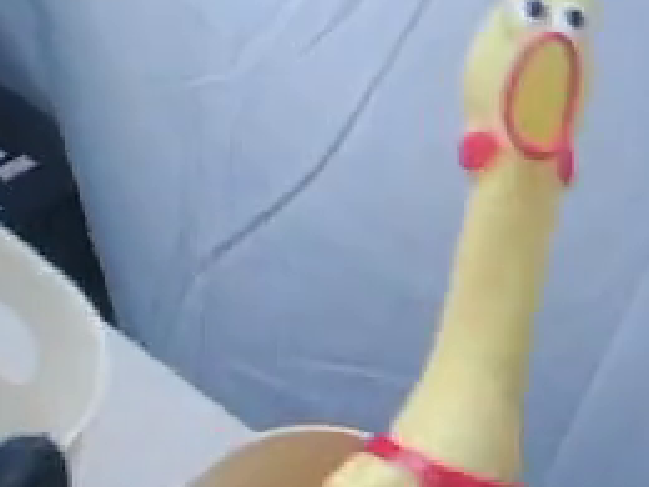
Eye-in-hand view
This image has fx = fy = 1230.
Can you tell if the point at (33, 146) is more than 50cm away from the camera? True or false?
True.
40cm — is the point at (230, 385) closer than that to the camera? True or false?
False.
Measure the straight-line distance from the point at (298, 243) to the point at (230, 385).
11.9cm.
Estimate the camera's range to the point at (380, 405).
66.5cm.
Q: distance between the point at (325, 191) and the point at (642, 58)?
19.8cm.
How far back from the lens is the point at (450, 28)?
55.3cm.
